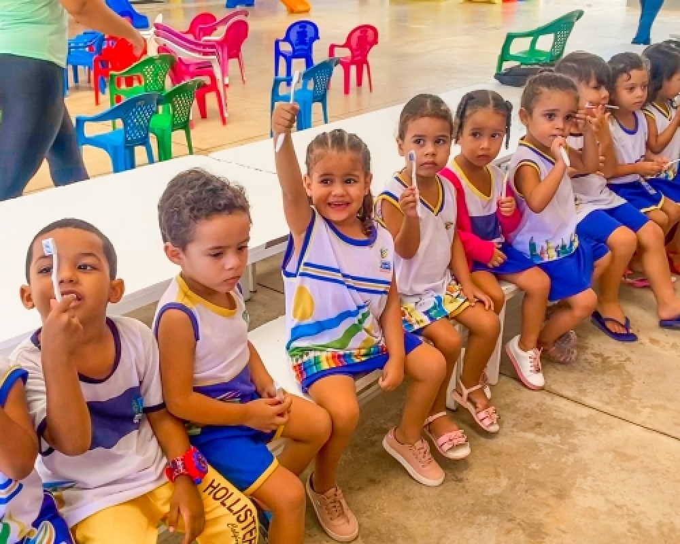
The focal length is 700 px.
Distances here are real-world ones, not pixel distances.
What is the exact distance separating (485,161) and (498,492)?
117 centimetres

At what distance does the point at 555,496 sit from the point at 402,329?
73 cm

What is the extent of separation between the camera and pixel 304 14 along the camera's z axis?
15.1m

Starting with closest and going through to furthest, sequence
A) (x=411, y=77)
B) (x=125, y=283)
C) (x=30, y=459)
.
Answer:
1. (x=30, y=459)
2. (x=125, y=283)
3. (x=411, y=77)

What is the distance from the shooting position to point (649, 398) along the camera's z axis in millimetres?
2773

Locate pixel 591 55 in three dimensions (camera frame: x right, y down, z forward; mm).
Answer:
(1169, -1005, 3266)

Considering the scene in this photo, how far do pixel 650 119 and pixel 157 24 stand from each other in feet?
15.8

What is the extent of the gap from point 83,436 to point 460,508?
1.27 meters

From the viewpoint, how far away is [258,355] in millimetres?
2029

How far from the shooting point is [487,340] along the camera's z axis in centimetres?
249

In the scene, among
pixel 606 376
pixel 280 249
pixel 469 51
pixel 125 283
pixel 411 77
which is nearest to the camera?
pixel 125 283

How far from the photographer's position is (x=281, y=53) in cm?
781

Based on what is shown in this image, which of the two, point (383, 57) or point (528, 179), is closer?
point (528, 179)

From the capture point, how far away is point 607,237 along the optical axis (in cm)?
316

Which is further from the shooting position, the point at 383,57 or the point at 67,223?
the point at 383,57

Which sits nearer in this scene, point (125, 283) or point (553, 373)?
point (125, 283)

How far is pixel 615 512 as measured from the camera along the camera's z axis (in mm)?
2188

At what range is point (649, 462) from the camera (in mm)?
2418

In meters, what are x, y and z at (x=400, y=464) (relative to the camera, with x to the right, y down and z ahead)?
(0.21, 0.66, 2.40)

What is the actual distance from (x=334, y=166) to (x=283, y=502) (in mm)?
925

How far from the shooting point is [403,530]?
2.13 metres

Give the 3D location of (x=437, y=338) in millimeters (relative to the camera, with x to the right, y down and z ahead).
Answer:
(330, 226, 2379)

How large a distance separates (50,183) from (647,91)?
4.02 meters
